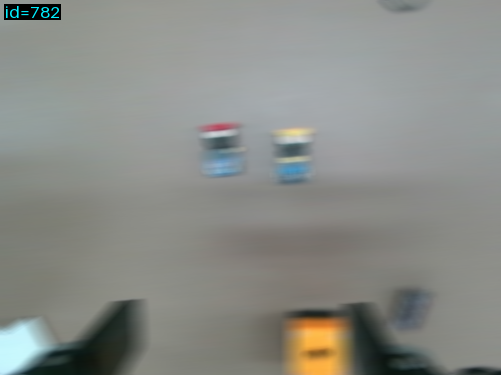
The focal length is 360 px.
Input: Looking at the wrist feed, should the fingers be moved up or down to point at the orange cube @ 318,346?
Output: Down
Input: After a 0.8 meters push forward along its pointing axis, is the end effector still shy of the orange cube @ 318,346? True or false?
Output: False
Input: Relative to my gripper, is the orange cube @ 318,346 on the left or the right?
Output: Right
